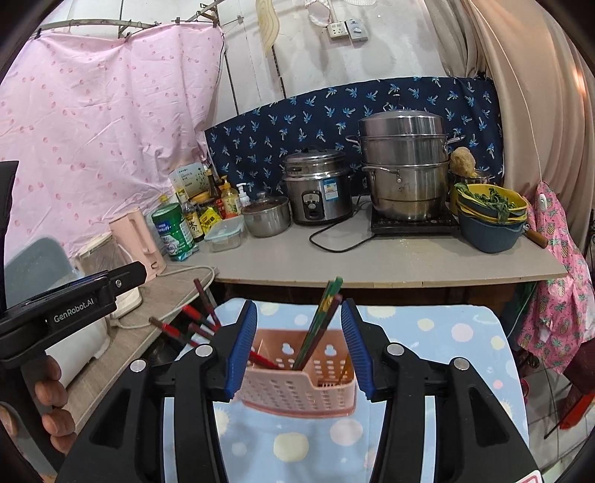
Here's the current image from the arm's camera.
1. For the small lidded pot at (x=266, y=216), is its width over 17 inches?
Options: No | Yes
No
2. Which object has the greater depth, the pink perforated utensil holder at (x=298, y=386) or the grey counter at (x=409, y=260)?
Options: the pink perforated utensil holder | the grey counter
the grey counter
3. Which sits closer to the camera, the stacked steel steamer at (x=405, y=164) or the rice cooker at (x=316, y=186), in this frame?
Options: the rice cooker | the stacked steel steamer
the stacked steel steamer
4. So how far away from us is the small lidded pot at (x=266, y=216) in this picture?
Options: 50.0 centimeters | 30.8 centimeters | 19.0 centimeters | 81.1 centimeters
81.1 centimeters
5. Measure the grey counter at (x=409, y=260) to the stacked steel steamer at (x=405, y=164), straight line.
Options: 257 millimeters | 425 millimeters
257 millimeters
